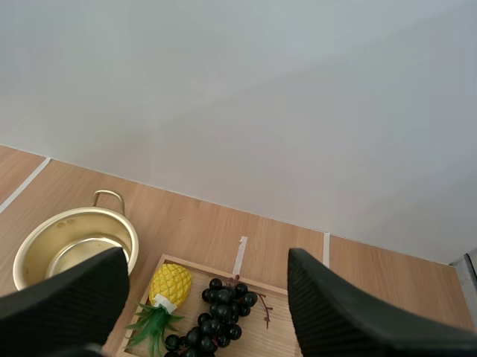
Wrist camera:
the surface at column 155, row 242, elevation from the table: 0 mm.
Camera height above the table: 492 mm.
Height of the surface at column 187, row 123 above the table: 193 mm.
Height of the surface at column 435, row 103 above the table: 324 mm.
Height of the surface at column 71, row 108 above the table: 161 mm.
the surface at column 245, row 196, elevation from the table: 50 mm.
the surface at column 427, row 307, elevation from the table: 0 mm.
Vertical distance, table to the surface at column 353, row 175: 173 mm.
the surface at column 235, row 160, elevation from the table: 137 mm.
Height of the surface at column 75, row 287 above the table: 405 mm.
